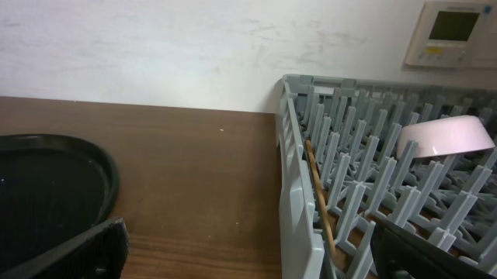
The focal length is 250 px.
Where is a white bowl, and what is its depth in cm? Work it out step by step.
Position in the image: (453, 135)
Endpoints: (441, 119), (446, 154)
Apparent span = sqrt((446 - 441)^2 + (154 - 119)^2) = 35 px
Physical span ≈ 4.9 cm
Distance = focal length * physical span / apparent span = 250 * 4.9 / 35 = 35.0 cm
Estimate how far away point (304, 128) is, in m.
0.518
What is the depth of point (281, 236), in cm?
29.3
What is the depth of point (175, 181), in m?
0.385
